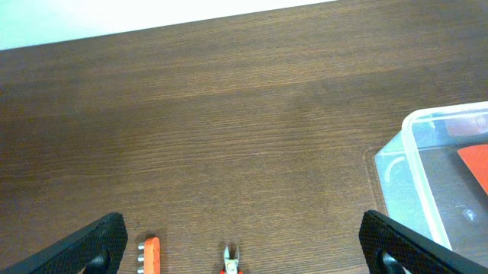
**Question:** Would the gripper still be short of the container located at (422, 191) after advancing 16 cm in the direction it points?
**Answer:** No.

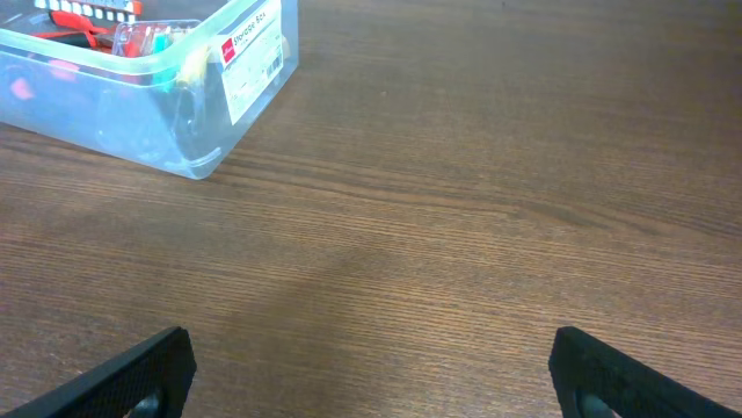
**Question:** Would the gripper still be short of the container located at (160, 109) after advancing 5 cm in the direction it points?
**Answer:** Yes.

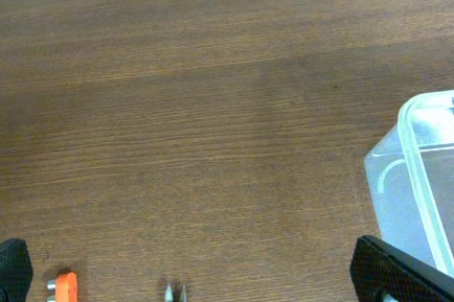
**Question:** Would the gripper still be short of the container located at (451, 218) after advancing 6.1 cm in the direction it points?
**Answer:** Yes.

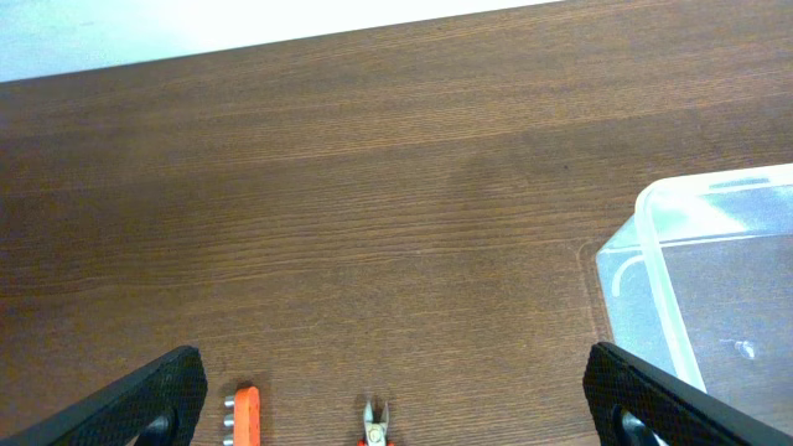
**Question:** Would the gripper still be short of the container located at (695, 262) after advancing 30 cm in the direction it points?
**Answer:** No.

